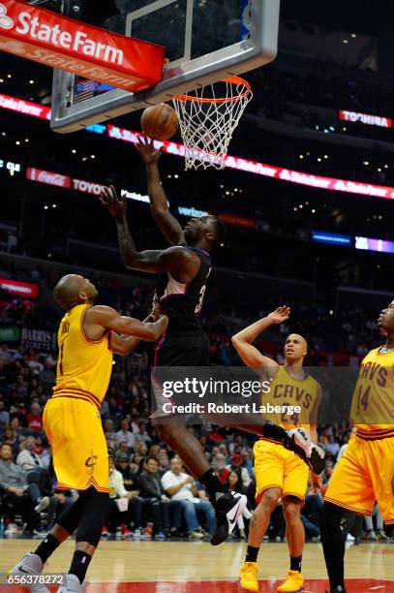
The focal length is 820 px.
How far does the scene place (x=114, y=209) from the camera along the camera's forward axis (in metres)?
5.54

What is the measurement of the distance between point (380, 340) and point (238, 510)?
26.5m

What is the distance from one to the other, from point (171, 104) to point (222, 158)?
1484 millimetres

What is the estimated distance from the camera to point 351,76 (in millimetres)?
38656

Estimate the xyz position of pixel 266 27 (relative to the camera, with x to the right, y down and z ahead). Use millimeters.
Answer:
(438, -1690, 5156)

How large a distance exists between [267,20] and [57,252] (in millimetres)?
24858

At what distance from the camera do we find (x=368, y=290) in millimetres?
37125

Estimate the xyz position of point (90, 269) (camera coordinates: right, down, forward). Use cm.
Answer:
(-373, -93, 2872)

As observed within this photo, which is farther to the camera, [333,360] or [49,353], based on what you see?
[333,360]

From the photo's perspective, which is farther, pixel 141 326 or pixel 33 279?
pixel 33 279

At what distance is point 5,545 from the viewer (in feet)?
30.9

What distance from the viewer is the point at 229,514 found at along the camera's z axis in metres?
5.41

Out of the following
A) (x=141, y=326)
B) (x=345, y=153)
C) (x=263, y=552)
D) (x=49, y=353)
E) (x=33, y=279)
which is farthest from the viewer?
(x=345, y=153)

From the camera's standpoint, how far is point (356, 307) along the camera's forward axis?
36.5 meters

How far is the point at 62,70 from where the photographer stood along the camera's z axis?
621 cm

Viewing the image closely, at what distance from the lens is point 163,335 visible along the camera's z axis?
5691 mm

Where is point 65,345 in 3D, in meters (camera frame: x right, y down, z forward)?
(-0.91, 0.34, 5.64)

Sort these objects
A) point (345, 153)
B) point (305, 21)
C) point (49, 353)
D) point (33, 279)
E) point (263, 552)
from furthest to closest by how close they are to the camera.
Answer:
point (305, 21)
point (345, 153)
point (33, 279)
point (49, 353)
point (263, 552)

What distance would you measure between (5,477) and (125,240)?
22.3ft

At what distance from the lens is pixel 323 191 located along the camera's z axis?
110ft

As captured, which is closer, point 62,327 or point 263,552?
point 62,327

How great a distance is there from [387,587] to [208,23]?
4700 millimetres

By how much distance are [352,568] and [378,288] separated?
99.7ft
